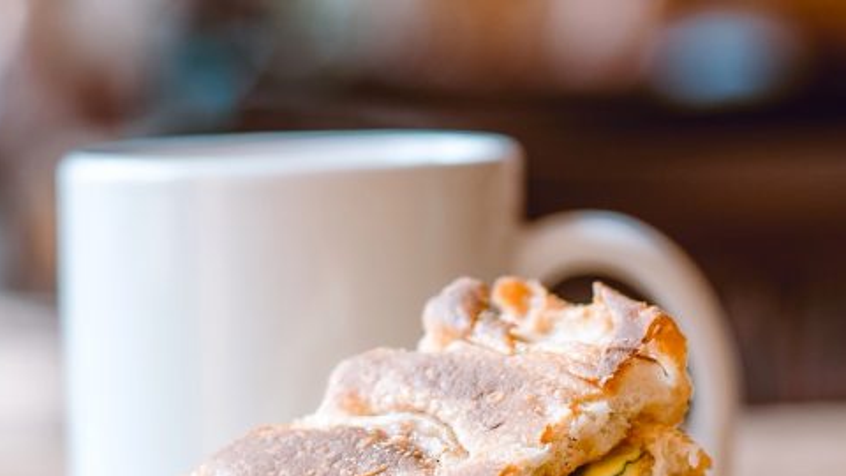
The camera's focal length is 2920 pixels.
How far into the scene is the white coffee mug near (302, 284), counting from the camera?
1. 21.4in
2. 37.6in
1. 21.4in

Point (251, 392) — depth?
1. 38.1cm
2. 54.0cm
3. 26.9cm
2. 54.0cm

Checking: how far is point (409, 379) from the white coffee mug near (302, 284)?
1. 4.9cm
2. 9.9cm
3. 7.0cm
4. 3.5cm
2. 9.9cm

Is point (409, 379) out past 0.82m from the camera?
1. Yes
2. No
2. No

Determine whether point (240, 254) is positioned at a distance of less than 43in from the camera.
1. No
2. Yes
2. Yes

